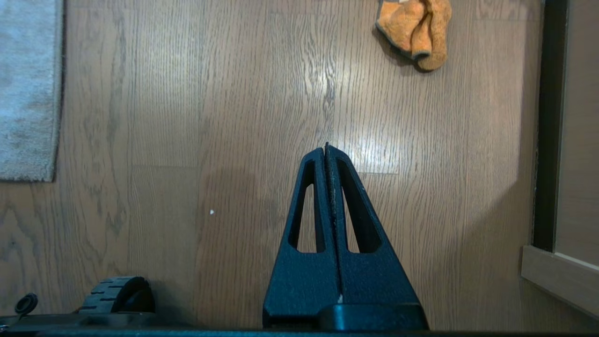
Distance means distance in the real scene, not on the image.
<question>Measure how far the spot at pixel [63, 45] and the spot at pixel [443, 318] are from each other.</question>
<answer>Approx. 89.4 cm.</answer>
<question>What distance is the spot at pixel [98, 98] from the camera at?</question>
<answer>Approx. 58.1 cm.</answer>
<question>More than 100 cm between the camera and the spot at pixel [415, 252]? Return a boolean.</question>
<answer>False</answer>
